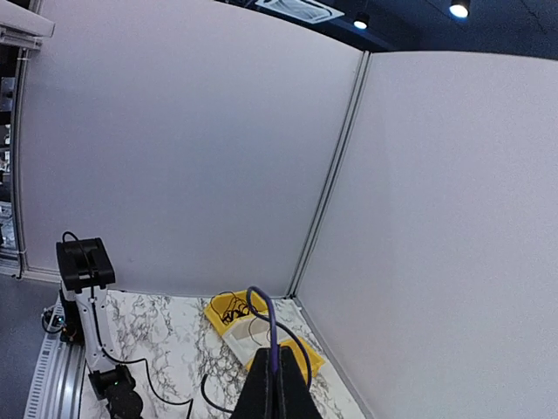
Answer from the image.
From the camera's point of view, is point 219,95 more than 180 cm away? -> No.
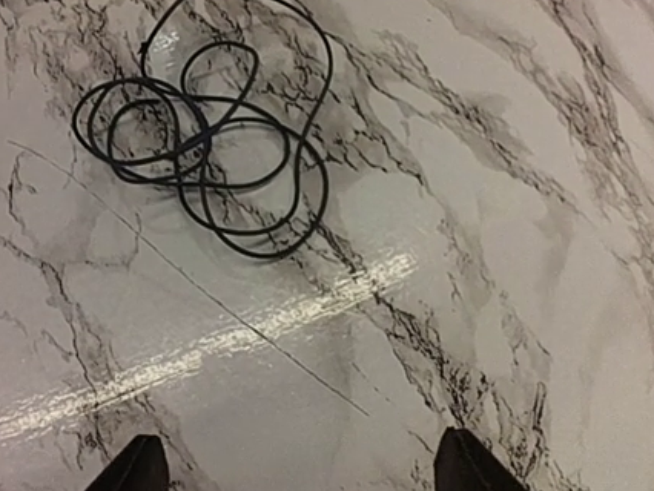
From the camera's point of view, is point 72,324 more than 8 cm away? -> Yes.
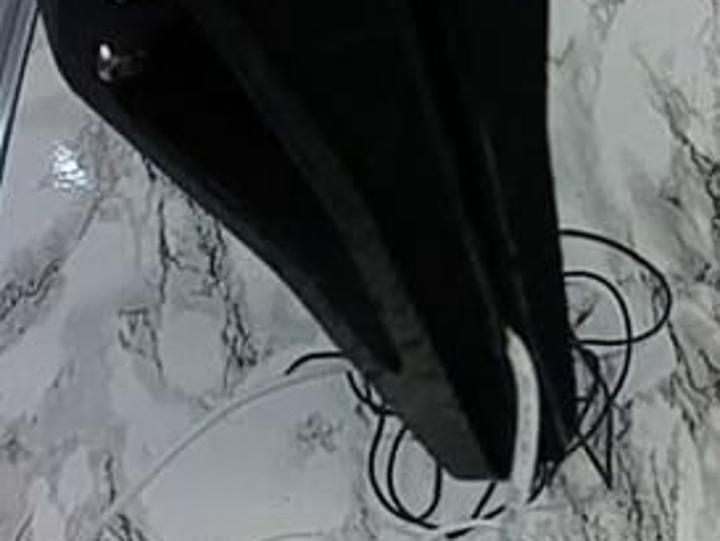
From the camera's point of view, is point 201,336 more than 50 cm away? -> No.
